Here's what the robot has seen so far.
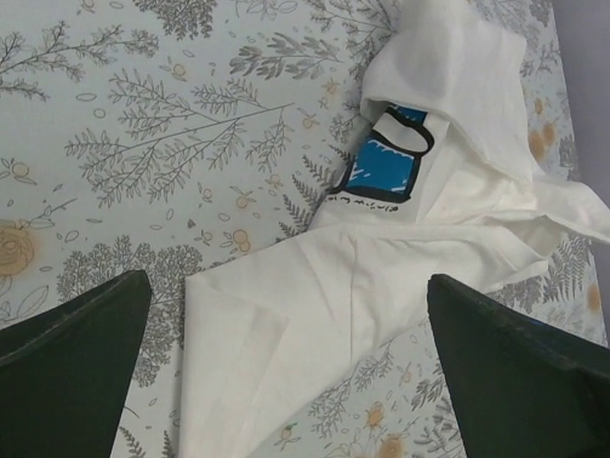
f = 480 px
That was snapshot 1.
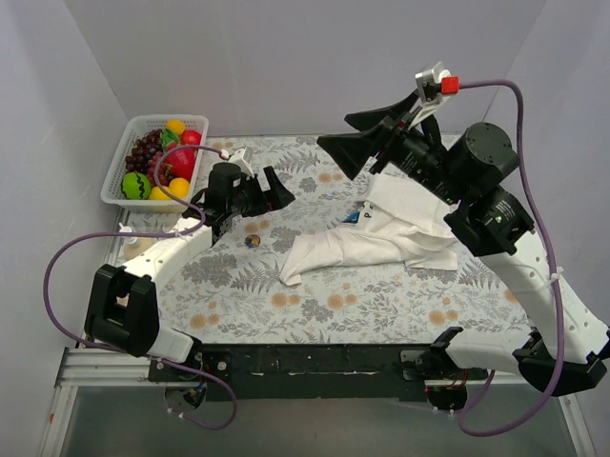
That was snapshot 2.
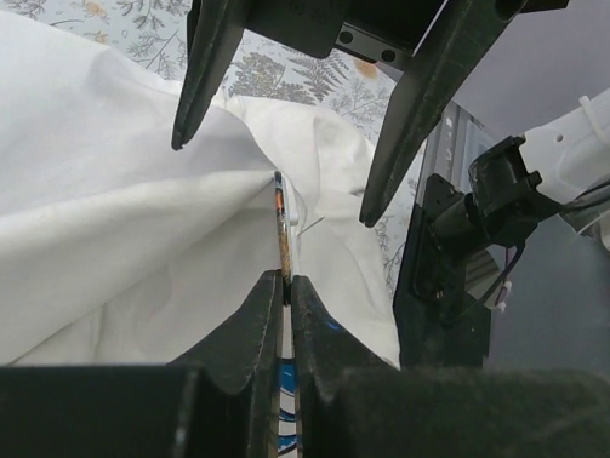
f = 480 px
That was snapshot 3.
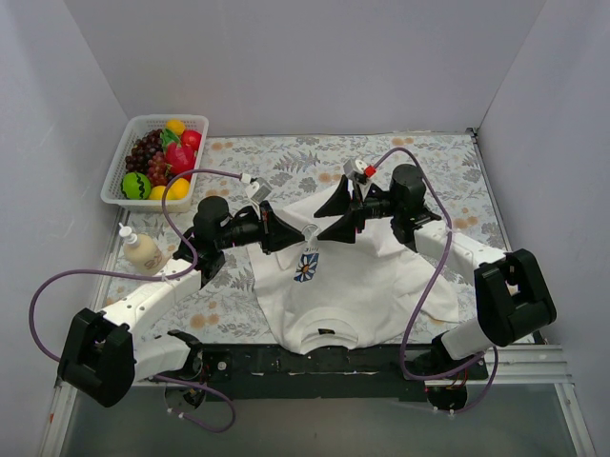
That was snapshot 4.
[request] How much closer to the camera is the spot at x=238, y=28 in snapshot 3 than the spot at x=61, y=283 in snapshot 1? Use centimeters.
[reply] 9.3
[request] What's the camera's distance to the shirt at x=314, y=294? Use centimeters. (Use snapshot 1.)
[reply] 34.1
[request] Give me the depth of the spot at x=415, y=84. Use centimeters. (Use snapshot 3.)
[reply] 16.1
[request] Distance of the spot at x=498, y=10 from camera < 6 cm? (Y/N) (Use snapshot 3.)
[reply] N
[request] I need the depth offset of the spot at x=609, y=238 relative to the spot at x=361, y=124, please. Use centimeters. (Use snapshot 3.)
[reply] 18.0
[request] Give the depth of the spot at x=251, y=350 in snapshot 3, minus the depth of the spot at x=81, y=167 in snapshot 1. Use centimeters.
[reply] -18.4
